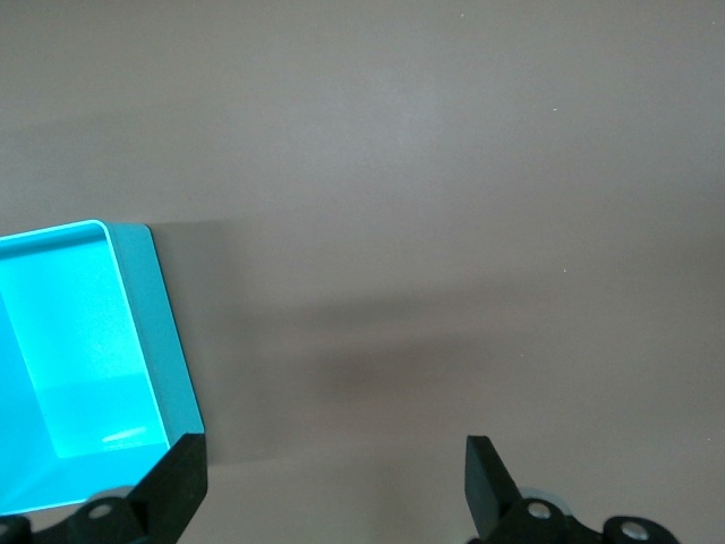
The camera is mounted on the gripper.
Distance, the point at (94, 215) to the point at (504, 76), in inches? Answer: 19.0 inches or so.
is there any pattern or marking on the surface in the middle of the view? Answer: there's no printed pattern, just soft dark shadows and a few tiny pale specks.
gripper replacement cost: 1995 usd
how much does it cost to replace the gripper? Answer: replacing the gripper costs 1995 usd.
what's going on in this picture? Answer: an empty bright blue plastic container sits at the left on a plain grey-brown surface, with two black gripper fingers poking in from the bottom.
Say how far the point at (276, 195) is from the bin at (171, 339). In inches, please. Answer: Roughly 8.1 inches in a straight line.
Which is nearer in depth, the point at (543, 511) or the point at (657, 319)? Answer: The point at (543, 511) is the nearer one.
